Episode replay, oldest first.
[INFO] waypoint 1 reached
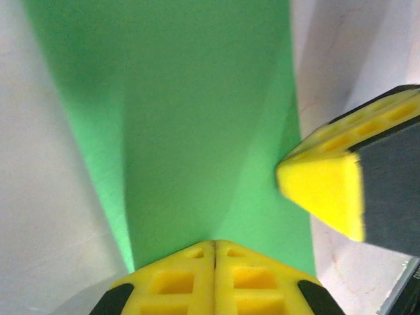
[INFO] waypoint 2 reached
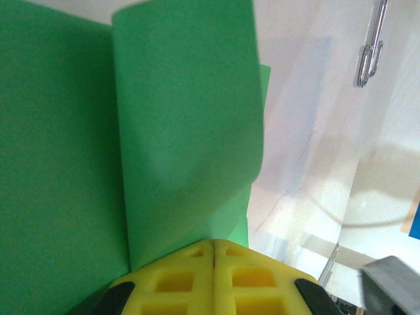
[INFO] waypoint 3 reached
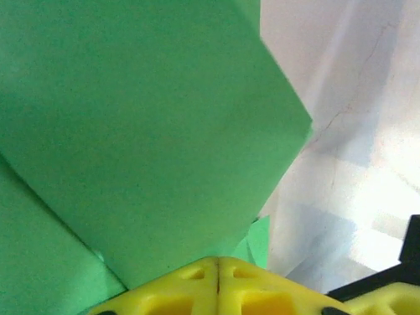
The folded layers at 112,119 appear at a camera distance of 57 mm.
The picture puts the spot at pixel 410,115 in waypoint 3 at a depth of 247 mm.
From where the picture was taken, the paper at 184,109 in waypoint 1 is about 87 mm away.
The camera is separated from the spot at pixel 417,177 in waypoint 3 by 350 mm.
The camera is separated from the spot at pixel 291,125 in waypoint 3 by 105 mm.
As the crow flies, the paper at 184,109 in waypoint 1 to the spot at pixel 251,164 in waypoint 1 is 39 mm.
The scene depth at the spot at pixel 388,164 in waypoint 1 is 85 mm.
